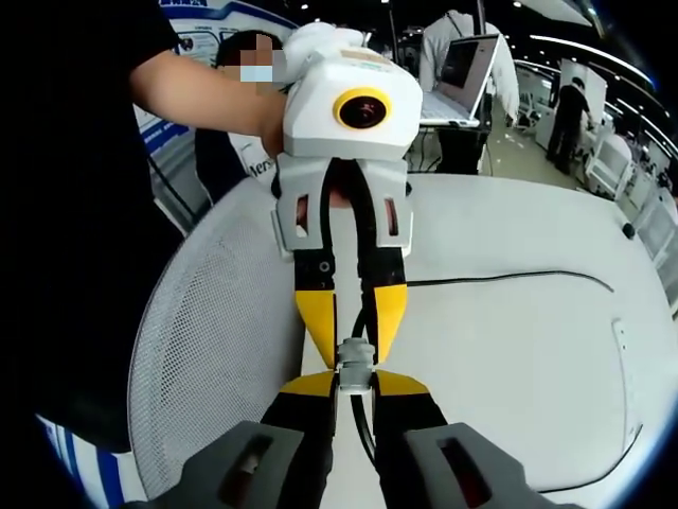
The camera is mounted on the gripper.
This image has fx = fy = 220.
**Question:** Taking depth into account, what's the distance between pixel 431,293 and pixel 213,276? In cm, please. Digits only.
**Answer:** 29

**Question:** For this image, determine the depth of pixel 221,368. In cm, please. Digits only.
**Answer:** 20

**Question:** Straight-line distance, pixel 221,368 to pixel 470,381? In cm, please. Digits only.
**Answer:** 29

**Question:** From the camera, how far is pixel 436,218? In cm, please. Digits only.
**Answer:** 39

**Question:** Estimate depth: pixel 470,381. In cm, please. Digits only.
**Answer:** 21

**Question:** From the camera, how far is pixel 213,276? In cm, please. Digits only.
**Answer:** 24

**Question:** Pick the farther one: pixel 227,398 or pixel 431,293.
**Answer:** pixel 431,293

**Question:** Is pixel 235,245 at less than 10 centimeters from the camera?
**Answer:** No.

